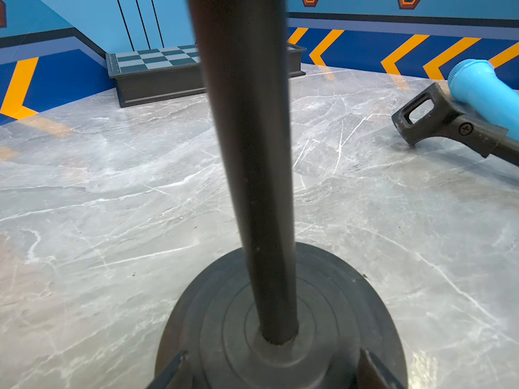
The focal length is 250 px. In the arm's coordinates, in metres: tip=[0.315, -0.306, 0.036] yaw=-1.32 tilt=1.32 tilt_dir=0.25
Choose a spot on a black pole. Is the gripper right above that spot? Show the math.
Black pole: at (240, 29)
Spot straight below the gripper: (276, 368)
Gap right in the picture ≈ -0.005 m
Gap up in the picture ≈ 0.012 m
Picture right, in the arm's axes = (cos(yaw), sin(yaw)) = (cos(-1.32), sin(-1.32)) = (0.248, -0.969)
Picture up, in the arm's axes = (-sin(yaw), cos(yaw)) = (0.969, 0.248)
Move = gap right × picture right + gap up × picture up = -0.005 × (0.248, -0.969) + 0.012 × (0.969, 0.248) = (0.010, 0.008) m
Target = tip + move = (0.315, -0.306) + (0.010, 0.008) = (0.325, -0.298) m
Distance to move = √(0.010² + 0.008²) = 0.013 m
Lined up (within 0.02 m)? 0.013 < 0.02, so yes
